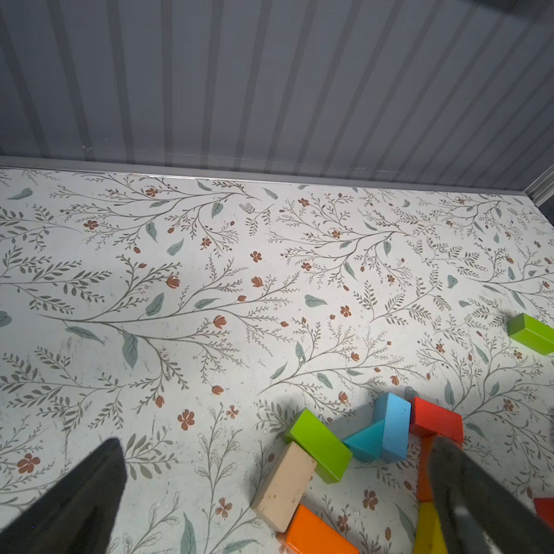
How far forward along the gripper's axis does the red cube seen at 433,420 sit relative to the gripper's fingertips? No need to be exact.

7 in

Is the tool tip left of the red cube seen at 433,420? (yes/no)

yes

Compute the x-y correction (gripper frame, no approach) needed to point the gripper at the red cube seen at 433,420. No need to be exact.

7 in right and 8 in down

